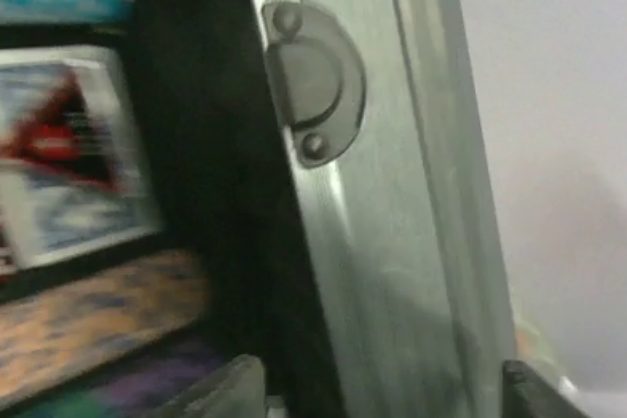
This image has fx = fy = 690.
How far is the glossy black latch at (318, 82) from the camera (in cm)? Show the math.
True span ≈ 3.7 cm
Edges: (301, 2), (335, 158)
Span in pixels = √((335 − 301)² + (158 − 2)²) = 160 px
Depth = focal length × true span / span in pixels = 690 × 3.7 / 160 = 16.0 cm
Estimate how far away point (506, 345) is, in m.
0.173
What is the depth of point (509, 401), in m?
0.129
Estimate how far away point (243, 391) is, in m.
0.129
